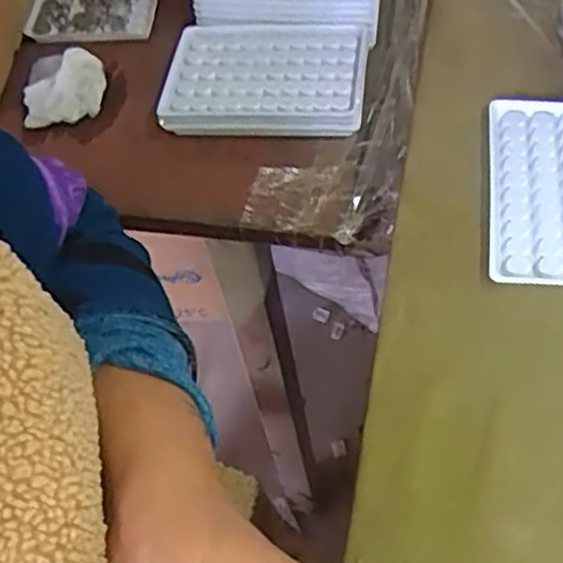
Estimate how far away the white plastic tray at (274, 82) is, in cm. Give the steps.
Edge pixels: (162, 87), (364, 86)
Actual size ≈ 13.5 cm
Size in pixels = √((364 - 162)² + (87 - 86)²) = 202 px
Focal length ≈ 740 px
Depth = focal length × actual size / size in pixels = 740 × 13.5 / 202 = 49.5 cm
